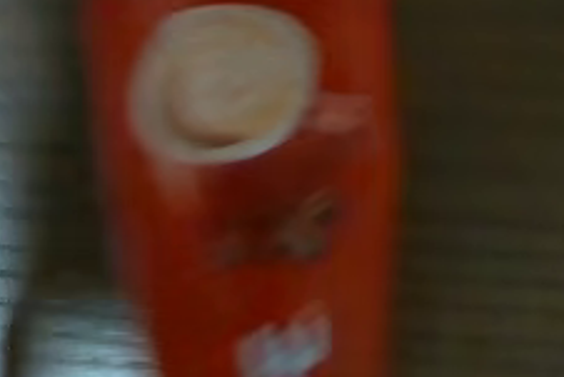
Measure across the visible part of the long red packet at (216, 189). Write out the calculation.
Physical span ≈ 3.0 cm
Opposite edges: (110, 193), (394, 183)
Apparent span = sqrt((394 - 110)^2 + (193 - 183)^2) = 284 px
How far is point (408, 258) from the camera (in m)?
0.10
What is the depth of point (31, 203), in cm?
9.4
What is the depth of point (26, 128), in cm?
9.2
